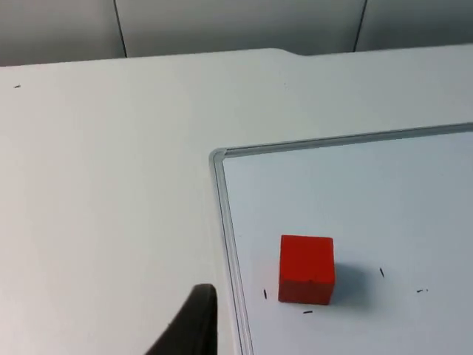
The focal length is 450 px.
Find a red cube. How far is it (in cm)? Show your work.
Position in the image: (306, 262)
Opposite edges: (305, 303), (309, 237)
Size in pixels = √((309 - 305)² + (303 - 237)²) = 66 px
True size ≈ 6.6 cm
Distance from the camera = focal length × true size / size in pixels = 450 × 6.6 / 66 = 45.0 cm
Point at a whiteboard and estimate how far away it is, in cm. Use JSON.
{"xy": [392, 200], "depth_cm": 53.2}
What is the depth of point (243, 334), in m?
0.432
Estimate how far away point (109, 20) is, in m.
0.730
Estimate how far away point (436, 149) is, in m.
0.587
